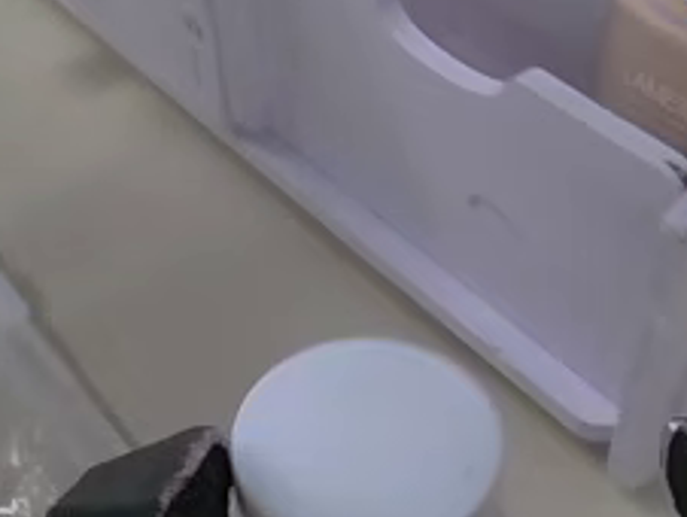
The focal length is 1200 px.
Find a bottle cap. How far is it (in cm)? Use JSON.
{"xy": [366, 442], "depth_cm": 9.3}
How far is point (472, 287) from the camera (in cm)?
22.6
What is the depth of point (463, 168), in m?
0.208
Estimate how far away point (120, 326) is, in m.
0.245
